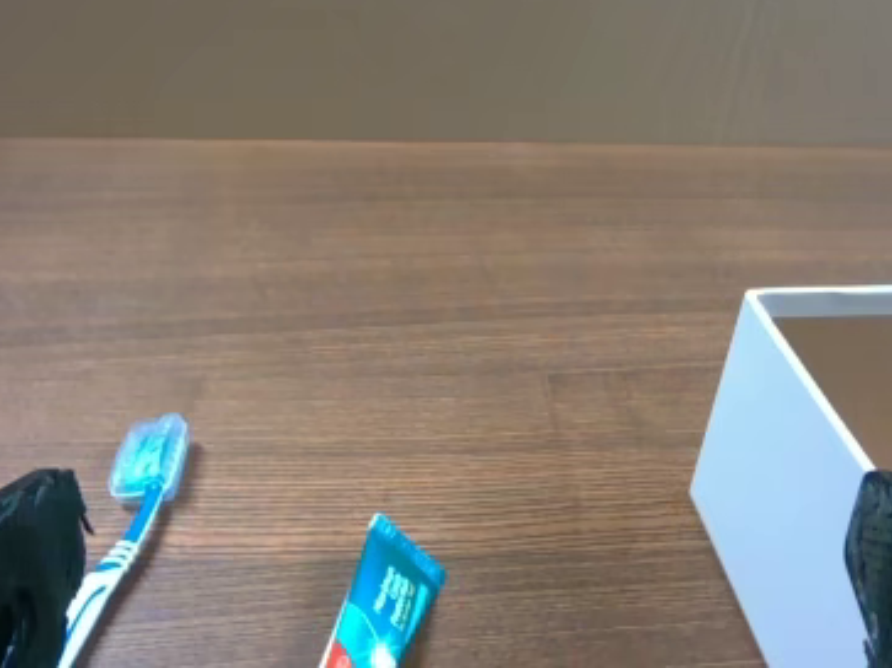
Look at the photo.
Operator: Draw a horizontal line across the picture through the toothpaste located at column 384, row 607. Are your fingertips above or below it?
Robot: above
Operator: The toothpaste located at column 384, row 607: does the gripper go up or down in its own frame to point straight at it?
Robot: down
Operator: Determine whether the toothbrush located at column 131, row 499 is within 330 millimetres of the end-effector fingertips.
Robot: yep
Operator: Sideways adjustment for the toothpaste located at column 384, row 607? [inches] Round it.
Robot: left: 1 inch
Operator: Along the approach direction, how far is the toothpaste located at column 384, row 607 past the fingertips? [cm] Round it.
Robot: 10 centimetres
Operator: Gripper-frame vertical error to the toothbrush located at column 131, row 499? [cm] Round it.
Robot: down: 15 centimetres
